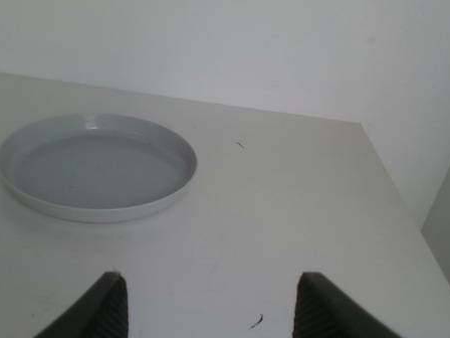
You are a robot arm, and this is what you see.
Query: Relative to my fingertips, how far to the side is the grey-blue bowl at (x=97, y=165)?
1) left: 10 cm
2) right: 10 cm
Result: 1)
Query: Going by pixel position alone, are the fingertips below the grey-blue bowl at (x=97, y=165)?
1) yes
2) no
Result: 1)
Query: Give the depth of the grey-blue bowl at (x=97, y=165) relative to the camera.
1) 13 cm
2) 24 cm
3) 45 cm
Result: 3)
